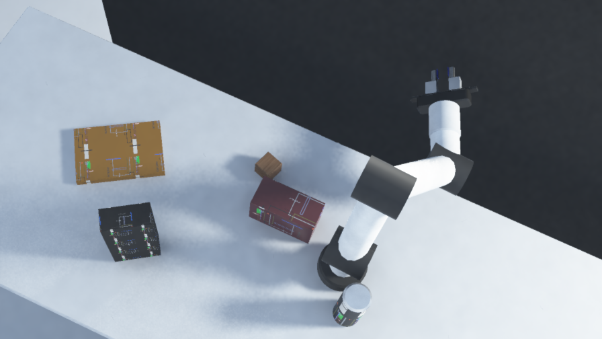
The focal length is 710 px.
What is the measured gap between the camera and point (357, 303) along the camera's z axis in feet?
4.092

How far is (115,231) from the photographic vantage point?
1.218 meters

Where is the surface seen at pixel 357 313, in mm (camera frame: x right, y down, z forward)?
(100, 253, 1255)

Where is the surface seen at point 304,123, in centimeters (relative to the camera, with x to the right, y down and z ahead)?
(1.1, -13.2, 204.7)

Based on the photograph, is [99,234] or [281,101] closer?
[99,234]

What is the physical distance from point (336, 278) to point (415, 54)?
53.2 centimetres

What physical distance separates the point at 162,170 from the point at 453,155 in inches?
22.61

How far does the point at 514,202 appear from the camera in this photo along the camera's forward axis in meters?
1.931

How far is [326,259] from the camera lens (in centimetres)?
129.9

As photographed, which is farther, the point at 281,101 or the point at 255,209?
the point at 281,101

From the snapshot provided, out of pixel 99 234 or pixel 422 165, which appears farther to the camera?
pixel 99 234

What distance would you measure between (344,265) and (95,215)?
50.3cm

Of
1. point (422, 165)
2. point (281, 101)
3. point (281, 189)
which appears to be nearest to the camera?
point (422, 165)

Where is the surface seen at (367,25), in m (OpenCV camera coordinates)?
(0.145, -0.311, 1.549)

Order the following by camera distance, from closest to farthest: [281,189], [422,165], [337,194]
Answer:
[422,165], [281,189], [337,194]

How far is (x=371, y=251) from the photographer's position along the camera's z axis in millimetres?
1284

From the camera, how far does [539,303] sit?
142.0 centimetres

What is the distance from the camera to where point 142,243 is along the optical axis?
4.260ft

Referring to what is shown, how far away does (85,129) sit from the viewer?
1.459m

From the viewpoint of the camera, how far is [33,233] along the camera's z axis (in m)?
1.377

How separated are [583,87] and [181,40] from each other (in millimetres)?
1045

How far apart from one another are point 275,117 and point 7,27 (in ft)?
4.687

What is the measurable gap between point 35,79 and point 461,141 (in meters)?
1.007
